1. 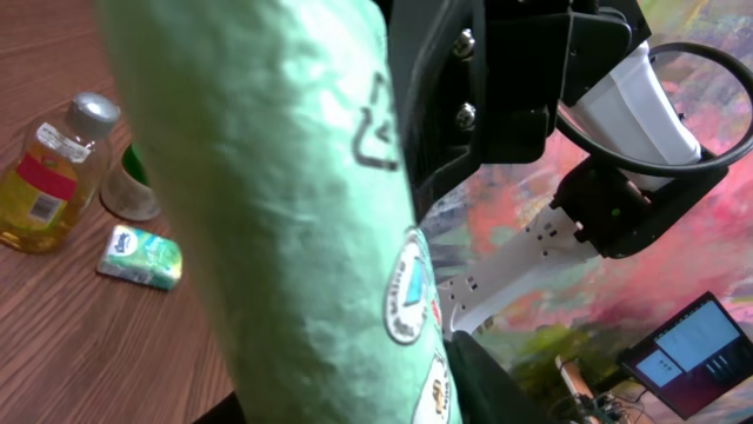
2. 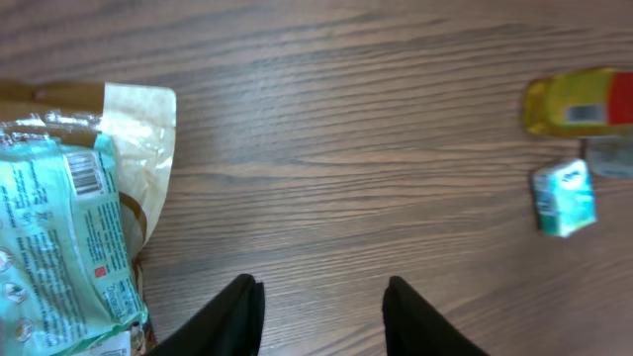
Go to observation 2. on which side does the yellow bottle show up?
right
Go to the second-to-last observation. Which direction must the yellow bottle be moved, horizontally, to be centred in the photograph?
right
